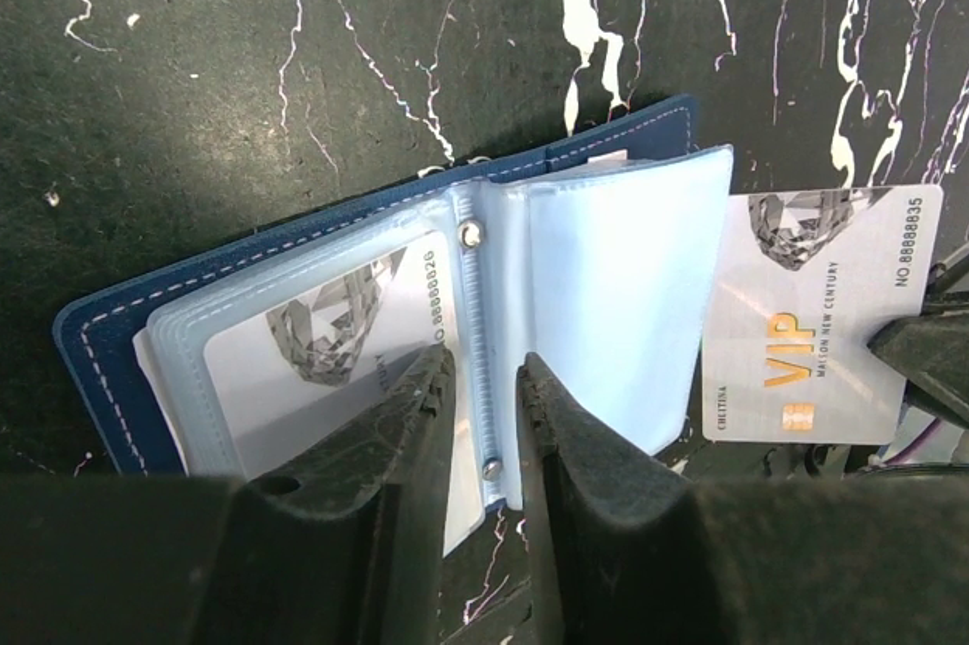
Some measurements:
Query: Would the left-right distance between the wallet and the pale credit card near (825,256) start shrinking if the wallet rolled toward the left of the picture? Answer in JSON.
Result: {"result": "no"}
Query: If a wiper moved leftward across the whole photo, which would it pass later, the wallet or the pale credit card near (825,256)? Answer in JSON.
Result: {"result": "the wallet"}
